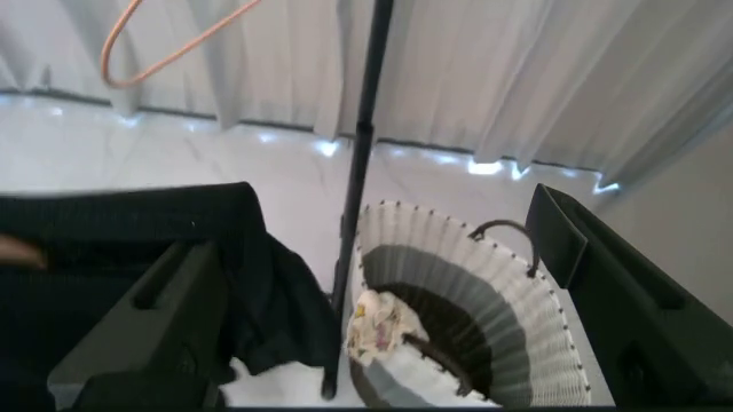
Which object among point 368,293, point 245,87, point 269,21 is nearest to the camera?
point 368,293

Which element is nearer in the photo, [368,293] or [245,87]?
[368,293]

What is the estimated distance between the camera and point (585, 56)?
1.182 meters

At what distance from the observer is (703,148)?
3.417ft

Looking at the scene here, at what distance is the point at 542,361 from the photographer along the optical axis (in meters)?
0.725

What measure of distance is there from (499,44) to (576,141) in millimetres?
565

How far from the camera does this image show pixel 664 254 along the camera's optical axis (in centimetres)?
108.1

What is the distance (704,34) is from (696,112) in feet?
0.921

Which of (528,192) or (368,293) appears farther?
(528,192)

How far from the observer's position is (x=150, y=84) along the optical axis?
1.414 metres

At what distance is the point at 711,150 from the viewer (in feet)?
3.340

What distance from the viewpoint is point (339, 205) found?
1332 mm

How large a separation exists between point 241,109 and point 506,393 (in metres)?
1.302

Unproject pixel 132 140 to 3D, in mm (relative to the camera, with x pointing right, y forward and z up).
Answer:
(-878, 1396, 252)

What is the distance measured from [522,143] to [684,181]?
538 mm

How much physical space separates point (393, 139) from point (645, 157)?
1.010m

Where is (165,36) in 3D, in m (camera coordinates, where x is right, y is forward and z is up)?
(-0.685, 1.269, 0.590)

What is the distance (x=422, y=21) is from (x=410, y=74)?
0.192 m

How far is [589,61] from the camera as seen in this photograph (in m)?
1.186

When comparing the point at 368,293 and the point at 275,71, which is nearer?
the point at 368,293

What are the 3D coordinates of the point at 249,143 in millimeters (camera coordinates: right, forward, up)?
(-450, 1457, 247)

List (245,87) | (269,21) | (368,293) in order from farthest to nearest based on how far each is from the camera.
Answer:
(245,87) > (269,21) > (368,293)

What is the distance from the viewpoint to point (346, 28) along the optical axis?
3.798 ft
